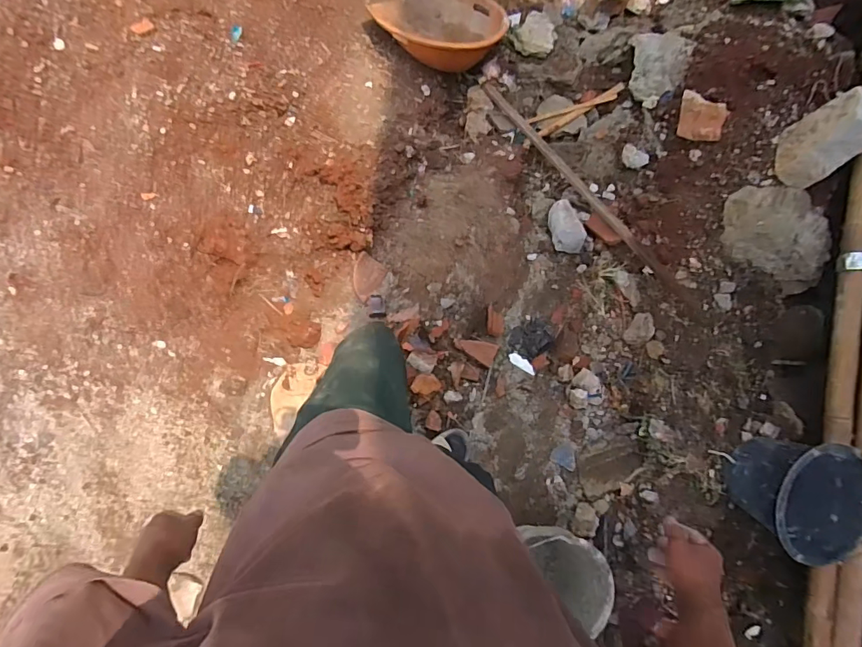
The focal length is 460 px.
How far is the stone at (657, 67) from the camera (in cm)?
157.9
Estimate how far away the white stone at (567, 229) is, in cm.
140.9
